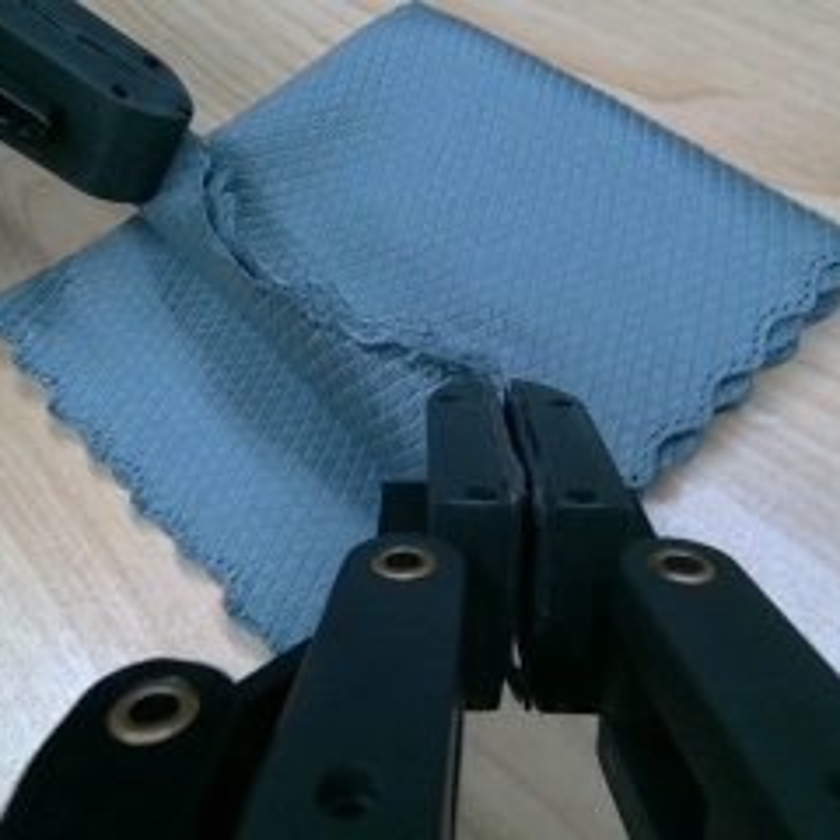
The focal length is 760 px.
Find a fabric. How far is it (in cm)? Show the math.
Pixel: (439, 218)
Edges: (158, 520), (654, 125)
Span in the image = √((654 - 158)² + (520 - 125)²) = 634 px
Real span ≈ 12.2 cm
Distance from the camera = focal length × real span / span in the image = 760 × 12.2 / 634 = 14.6 cm
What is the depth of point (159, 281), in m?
0.158
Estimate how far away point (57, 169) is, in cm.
13.6
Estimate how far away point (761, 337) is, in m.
0.121
